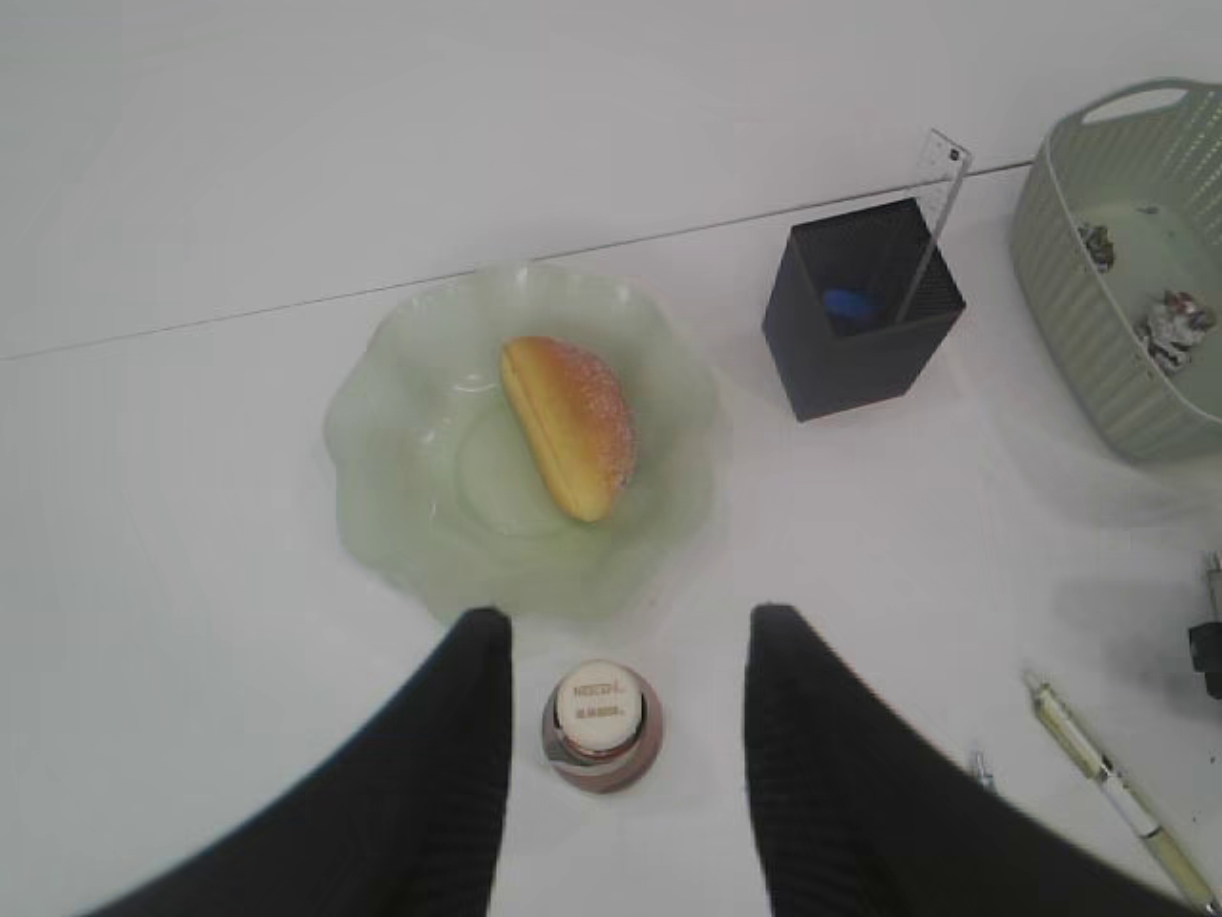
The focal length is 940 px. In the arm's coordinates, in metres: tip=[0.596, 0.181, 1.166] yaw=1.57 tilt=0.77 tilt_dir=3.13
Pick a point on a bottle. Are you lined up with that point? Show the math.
Bottle: pixel (602, 723)
Going straight down, the gripper lands at: (613, 784)
Offset right in the picture ≈ -0.005 m
Offset up in the picture ≈ 0.018 m
Picture right, in the arm's axes = (cos(yaw), sin(yaw)) = (cos(1.57), sin(1.57)) = (0.001, 1.000)
Picture up, in the arm's axes = (-sin(yaw), cos(yaw)) = (-1.000, 0.001)
Move = offset right · picture right + offset up · picture up = -0.005 · (0.001, 1.000) + 0.018 · (-1.000, 0.001) = (-0.018, -0.005) m
Goal = tip + move = (0.596, 0.181) + (-0.018, -0.005) = (0.578, 0.176) m
Distance to move = √((-0.018)² + (-0.005)²) = 0.019 m
Lined up (within 0.02 m)? 0.019 < 0.02, so yes
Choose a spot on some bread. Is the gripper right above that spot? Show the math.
Bread: pixel (568, 426)
Going straight down, the gripper lands at: (613, 784)
Offset right in the picture ≈ -0.025 m
Offset up in the picture ≈ 0.180 m
Picture right, in the arm's axes = (cos(yaw), sin(yaw)) = (cos(1.57), sin(1.57)) = (0.001, 1.000)
Picture up, in the arm's axes = (-sin(yaw), cos(yaw)) = (-1.000, 0.001)
Move = offset right · picture right + offset up · picture up = -0.025 · (0.001, 1.000) + 0.180 · (-1.000, 0.001) = (-0.180, -0.025) m
Goal = tip + move = (0.596, 0.181) + (-0.180, -0.025) = (0.416, 0.156) m
Distance to move = √((-0.180)² + (-0.025)²) = 0.182 m
Lined up (within 0.02 m)? 0.182 ≥ 0.02, so no
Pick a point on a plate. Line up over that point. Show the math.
Plate: pixel (392, 461)
Going straight down, the gripper lands at: (613, 784)
Offset right in the picture ≈ -0.126 m
Offset up in the picture ≈ 0.172 m
Picture right, in the arm's axes = (cos(yaw), sin(yaw)) = (cos(1.57), sin(1.57)) = (0.001, 1.000)
Picture up, in the arm's axes = (-sin(yaw), cos(yaw)) = (-1.000, 0.001)
Move = offset right · picture right + offset up · picture up = -0.126 · (0.001, 1.000) + 0.172 · (-1.000, 0.001) = (-0.172, -0.126) m
Goal = tip + move = (0.596, 0.181) + (-0.172, -0.126) = (0.424, 0.055) m
Distance to move = √((-0.172)² + (-0.126)²) = 0.213 m
Lined up before the move (within 0.02 m)? 0.213 ≥ 0.02, so no
